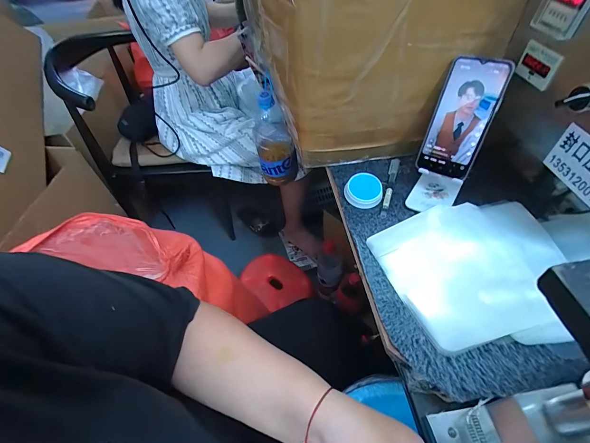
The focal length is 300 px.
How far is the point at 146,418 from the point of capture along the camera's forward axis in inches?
10.70

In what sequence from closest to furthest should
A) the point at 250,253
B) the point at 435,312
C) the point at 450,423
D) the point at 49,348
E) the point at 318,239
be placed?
the point at 49,348 → the point at 450,423 → the point at 435,312 → the point at 318,239 → the point at 250,253

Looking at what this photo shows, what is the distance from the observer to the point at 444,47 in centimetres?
41.8

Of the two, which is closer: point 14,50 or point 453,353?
point 453,353

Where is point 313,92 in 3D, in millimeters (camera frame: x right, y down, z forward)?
(28, -201, 469)

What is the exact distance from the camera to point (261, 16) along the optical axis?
19.56 inches

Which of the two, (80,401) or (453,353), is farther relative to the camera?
(453,353)

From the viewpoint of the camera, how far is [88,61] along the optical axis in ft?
4.027

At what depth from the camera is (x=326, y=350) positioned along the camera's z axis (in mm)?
564

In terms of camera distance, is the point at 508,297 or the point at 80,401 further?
the point at 508,297

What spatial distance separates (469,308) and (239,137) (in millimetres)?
810

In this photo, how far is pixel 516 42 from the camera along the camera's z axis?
41.8 cm

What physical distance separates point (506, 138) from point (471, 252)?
0.308 metres

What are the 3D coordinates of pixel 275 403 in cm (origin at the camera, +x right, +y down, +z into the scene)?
(-1.9, 17.3, 28.8)

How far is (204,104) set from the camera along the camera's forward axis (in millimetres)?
971

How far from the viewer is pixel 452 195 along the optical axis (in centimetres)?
49.4

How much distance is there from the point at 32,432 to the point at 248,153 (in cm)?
86.3

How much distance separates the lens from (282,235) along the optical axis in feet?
4.121

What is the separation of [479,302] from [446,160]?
0.692 ft

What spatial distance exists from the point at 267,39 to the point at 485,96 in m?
0.372

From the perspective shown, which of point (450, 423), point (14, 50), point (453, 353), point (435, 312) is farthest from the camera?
point (14, 50)

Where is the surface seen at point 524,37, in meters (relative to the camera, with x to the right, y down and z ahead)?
(0.313, -0.252, 0.412)

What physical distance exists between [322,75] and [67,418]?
482 mm
